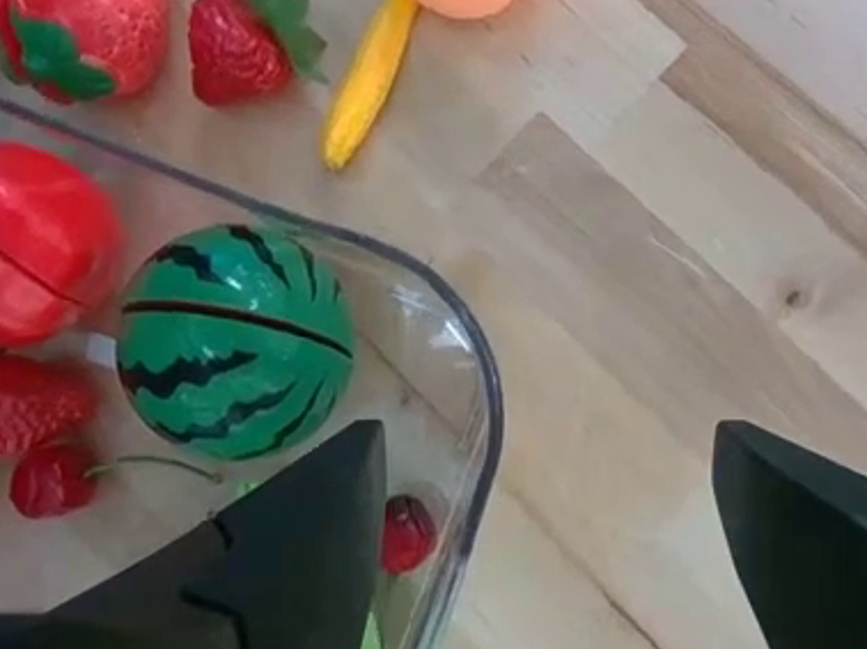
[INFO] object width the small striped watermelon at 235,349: 6 centimeters.
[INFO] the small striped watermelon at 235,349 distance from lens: 18 centimeters.
